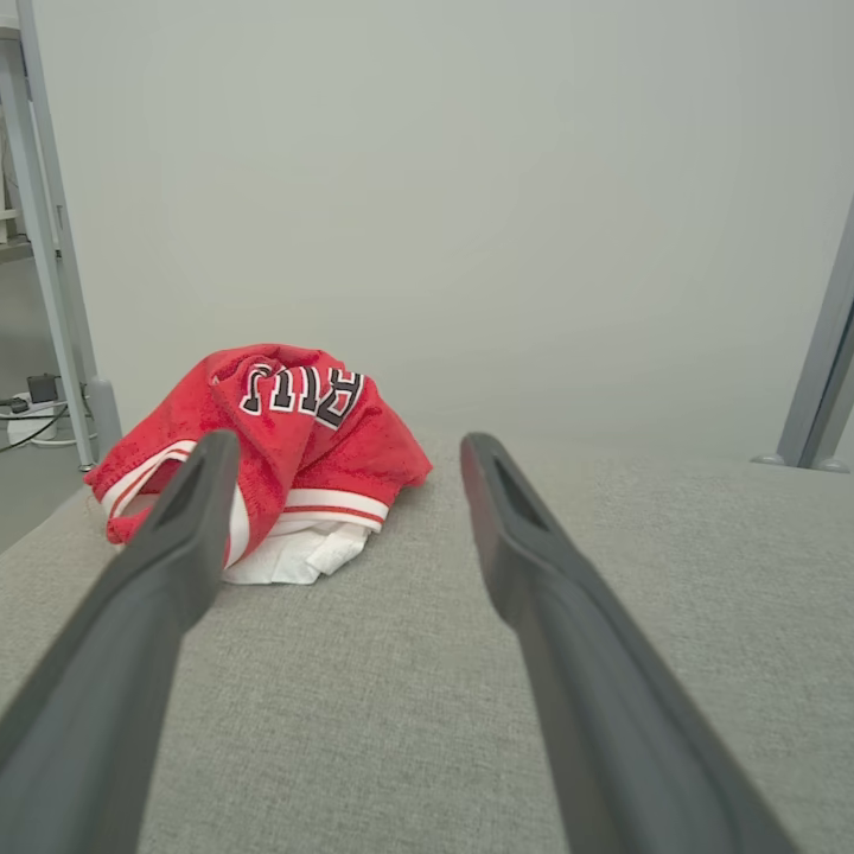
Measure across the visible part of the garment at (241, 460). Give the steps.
Actual span ≈ 14.1 cm
Endpoints: (172, 391), (343, 562)
Apparent span = √((343 − 172)² + (562 − 391)²) = 242 px
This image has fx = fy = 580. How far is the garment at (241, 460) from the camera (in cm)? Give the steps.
Depth = focal length × actual span ÷ apparent span = 580 × 14.1 ÷ 242 = 33.8 cm
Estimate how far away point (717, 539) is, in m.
0.33
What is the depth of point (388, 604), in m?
0.29
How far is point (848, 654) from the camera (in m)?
0.25
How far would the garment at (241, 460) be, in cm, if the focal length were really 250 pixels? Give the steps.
Depth = focal length × actual span ÷ apparent span = 250 × 14.1 ÷ 242 = 14.6 cm
